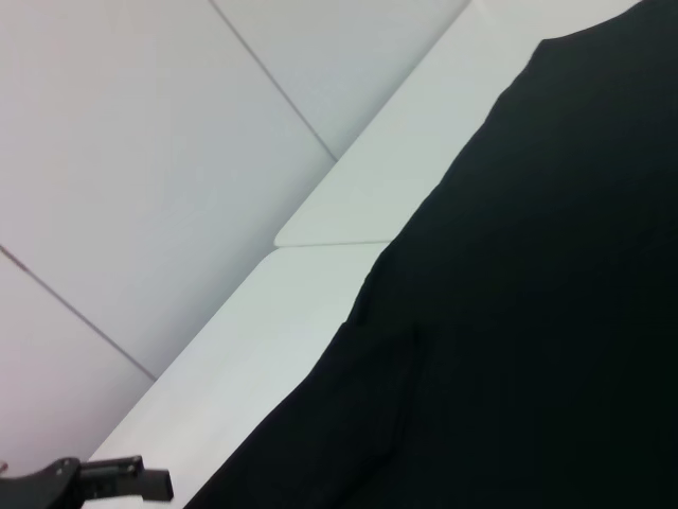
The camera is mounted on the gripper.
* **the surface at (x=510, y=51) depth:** 0.793 metres
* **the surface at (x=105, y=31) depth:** 0.744 metres
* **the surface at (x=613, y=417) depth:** 0.328 metres
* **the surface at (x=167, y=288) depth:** 0.812 metres
